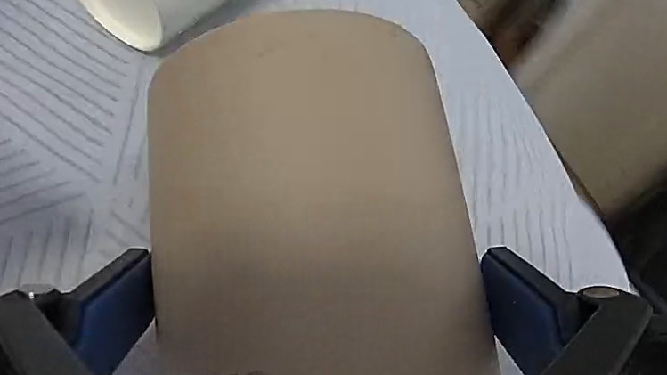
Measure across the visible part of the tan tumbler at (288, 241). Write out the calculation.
Physical size: about 6.3 cm
Edge pixels: (153, 253), (470, 227)
Size in pixels = sqrt((470 - 153)^2 + (253 - 227)^2) = 318 px
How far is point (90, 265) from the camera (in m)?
0.180
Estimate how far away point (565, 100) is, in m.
0.970
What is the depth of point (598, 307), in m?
0.093
